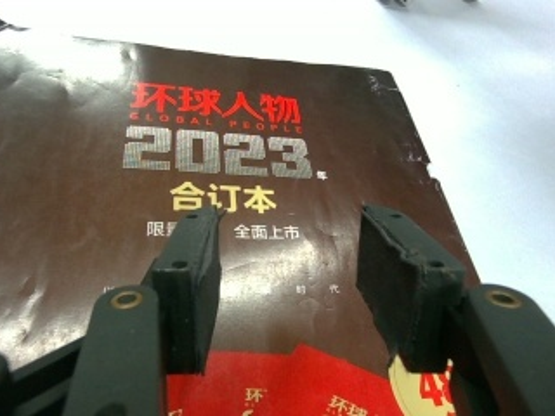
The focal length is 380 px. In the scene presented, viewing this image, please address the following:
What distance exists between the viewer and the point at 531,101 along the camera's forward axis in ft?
0.845

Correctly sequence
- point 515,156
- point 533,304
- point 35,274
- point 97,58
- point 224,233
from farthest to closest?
point 515,156 > point 97,58 > point 224,233 > point 35,274 > point 533,304

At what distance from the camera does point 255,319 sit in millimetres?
122

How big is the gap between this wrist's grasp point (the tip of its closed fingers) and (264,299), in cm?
2.8

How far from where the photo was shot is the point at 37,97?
146mm

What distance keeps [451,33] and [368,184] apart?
190 millimetres

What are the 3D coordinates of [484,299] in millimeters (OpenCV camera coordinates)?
(36, 16, 66)

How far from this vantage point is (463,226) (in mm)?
170

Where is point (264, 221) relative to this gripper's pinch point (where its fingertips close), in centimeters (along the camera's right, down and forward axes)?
(-0.9, -0.3, 2.9)

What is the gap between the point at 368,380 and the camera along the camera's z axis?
0.395ft

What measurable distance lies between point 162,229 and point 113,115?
0.188 feet

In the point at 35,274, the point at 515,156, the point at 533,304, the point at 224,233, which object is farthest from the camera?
the point at 515,156

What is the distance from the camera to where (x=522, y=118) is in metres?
0.242

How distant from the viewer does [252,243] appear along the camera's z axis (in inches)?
5.37

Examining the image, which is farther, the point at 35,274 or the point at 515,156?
the point at 515,156

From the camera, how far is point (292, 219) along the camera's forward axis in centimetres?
14.7

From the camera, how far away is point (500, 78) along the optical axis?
26.5 cm

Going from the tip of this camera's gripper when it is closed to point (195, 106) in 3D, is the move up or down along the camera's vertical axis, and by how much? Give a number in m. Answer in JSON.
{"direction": "up", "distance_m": 0.053}

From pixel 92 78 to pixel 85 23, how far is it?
1.65 inches

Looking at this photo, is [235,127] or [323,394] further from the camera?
[235,127]

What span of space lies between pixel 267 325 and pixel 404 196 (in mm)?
88

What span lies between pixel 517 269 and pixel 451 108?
10.4cm

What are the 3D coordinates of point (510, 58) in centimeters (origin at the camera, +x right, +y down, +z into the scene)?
(17.4, -11.2, 28.7)

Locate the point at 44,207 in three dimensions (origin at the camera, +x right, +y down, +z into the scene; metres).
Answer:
(-0.079, 0.000, 0.123)

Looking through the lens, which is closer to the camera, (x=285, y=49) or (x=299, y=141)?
(x=299, y=141)

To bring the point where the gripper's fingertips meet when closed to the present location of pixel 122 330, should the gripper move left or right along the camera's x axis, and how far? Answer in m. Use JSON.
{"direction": "left", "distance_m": 0.029}

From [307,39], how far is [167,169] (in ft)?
0.438
